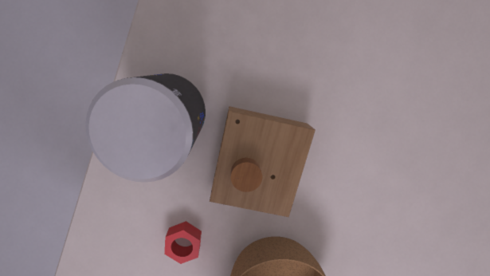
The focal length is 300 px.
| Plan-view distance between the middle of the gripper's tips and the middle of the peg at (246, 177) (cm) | 2.5 |
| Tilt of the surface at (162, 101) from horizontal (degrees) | 0 |
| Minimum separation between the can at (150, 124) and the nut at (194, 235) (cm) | 9.1 |
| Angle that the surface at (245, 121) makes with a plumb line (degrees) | 90 |
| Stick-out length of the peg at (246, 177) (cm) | 1.5 |
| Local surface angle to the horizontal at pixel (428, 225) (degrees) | 0 |
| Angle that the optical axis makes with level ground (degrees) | 76 |
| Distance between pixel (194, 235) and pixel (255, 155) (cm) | 11.9 |
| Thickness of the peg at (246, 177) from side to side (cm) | 3.0 |
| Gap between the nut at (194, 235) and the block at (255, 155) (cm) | 5.0 |
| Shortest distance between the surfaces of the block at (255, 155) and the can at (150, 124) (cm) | 2.1 |
